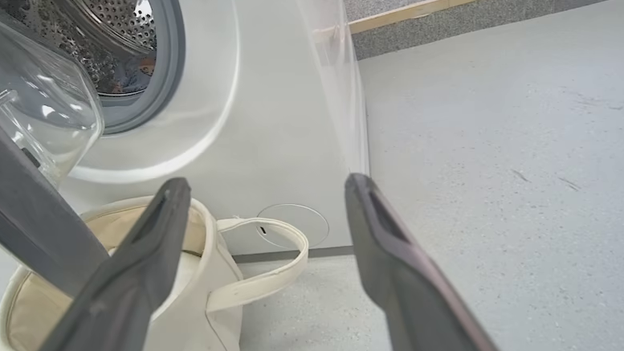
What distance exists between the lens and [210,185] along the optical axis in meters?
0.562

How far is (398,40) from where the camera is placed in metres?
1.062

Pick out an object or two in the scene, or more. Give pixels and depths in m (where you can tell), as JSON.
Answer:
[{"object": "clothes", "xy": [132, 76]}, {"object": "basket", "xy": [205, 335], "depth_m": 0.448}, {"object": "washing machine", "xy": [254, 86], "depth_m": 0.440}]

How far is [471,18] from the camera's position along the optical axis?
102.0 cm

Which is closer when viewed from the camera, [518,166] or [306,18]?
[306,18]

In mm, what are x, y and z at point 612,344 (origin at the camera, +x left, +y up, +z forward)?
(-332, -187, 486)

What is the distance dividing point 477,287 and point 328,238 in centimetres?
21.0

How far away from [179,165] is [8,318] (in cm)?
28.9

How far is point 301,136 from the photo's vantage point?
0.487 meters

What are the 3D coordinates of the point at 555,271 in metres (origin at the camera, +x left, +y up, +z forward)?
(-0.314, -0.124, 0.561)

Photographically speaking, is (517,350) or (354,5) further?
(354,5)

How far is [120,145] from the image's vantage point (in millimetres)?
550

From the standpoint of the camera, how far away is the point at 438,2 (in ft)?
3.244

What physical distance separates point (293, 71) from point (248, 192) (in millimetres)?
208

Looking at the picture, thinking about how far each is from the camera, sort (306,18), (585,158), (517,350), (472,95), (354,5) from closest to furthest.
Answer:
1. (306,18)
2. (517,350)
3. (585,158)
4. (472,95)
5. (354,5)

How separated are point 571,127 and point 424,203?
299 mm

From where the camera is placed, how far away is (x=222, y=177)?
54.8 cm

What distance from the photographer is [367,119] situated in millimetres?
912
